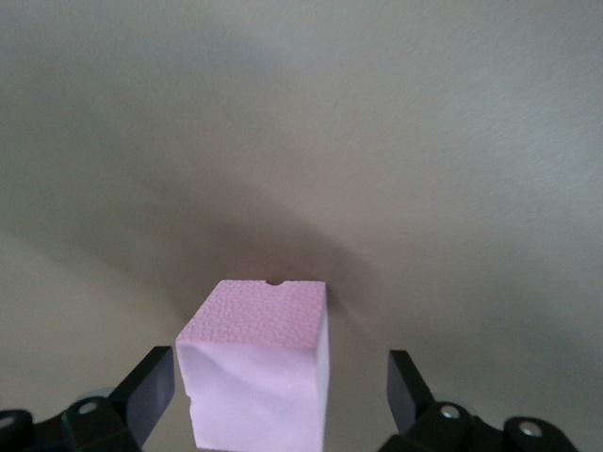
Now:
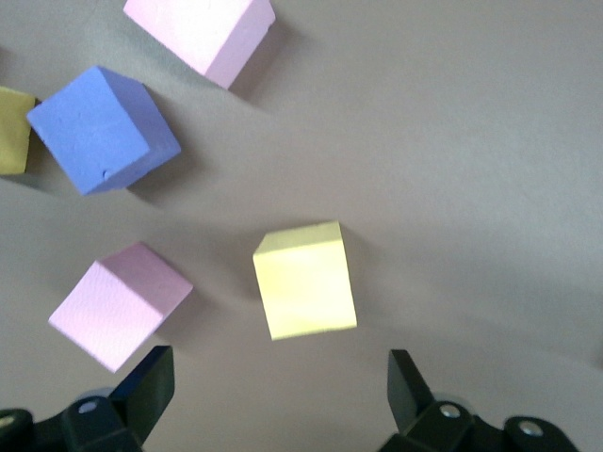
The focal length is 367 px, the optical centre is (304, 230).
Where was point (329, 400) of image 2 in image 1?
[395, 59]
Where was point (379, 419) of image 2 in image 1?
[476, 131]
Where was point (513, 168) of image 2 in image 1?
out of view
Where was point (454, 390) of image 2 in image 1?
out of view
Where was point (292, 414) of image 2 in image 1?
[313, 73]
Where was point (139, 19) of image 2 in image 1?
out of view
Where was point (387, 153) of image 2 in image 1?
out of view
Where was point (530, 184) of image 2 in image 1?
out of view
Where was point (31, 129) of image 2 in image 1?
out of view
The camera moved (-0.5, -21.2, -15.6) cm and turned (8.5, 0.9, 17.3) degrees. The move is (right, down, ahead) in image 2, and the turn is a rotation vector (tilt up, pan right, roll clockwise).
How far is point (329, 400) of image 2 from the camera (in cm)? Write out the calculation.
Same point in image 1: (395, 59)
Lens distortion: small
Without the rotation = (395, 59) rotated by (-8.5, -0.9, -17.3) degrees = (340, 104)
Parallax in y = 104 - 400 = -296 px
Pixels from centre = 104 - 230 = -126 px
Depth = (focal length * move down - pixels from centre * move ahead) / parallax = (367 * (-21.2) - (-126) * (-15.6)) / (-296) = (-7780.4 - 1965.6) / (-296) = -9746 / (-296) = 32.9 cm
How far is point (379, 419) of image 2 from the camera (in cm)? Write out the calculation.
Same point in image 1: (476, 131)
Lens distortion: small
Without the rotation = (476, 131) rotated by (-8.5, -0.9, -17.3) degrees = (435, 144)
Parallax in y = 144 - 419 = -275 px
Pixels from centre = 144 - 230 = -86 px
Depth = (focal length * move down - pixels from centre * move ahead) / parallax = (367 * (-21.2) - (-86) * (-15.6)) / (-275) = (-7780.4 - 1341.6) / (-275) = -9122 / (-275) = 33.2 cm
